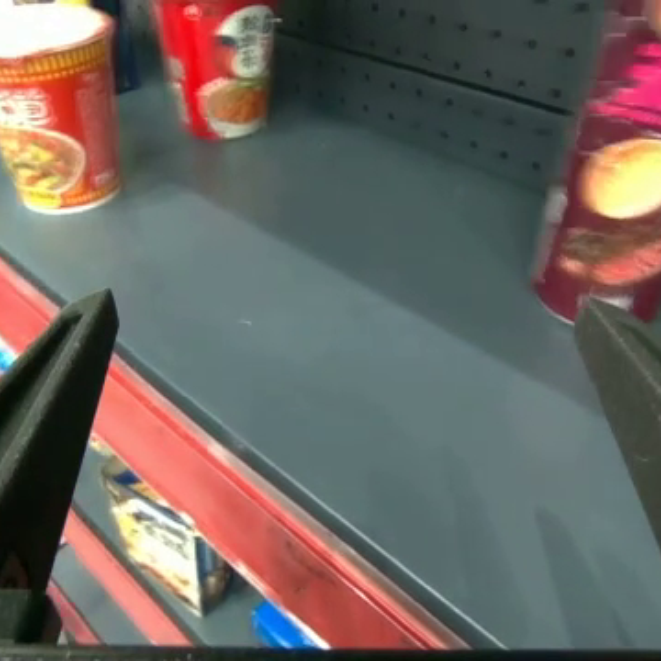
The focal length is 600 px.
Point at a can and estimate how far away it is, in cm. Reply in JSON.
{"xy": [213, 30], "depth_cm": 40.6}
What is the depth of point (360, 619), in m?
0.217
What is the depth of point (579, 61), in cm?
36.2
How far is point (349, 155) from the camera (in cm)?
45.2
